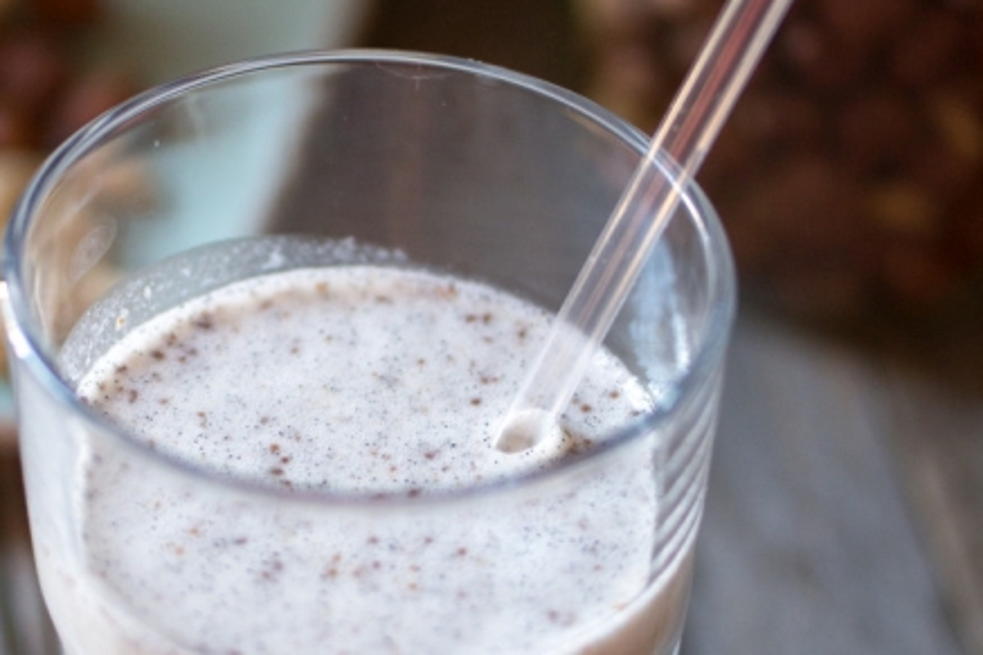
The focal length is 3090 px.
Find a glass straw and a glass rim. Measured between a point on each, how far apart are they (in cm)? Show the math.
Glass straw: at (671, 156), depth: about 37.3 cm
Glass rim: at (275, 494), depth: about 32.9 cm
Difference across the image: about 6.1 cm
Depth difference = 37.3 - 32.9 = 4.4 cm
Total distance = sqrt(difference across the image^2 + depth difference^2) = sqrt(6.1^2 + 4.4^2) = 7.5 cm
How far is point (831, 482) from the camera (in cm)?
51.4
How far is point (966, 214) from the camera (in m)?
0.526
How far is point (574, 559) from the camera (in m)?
0.358
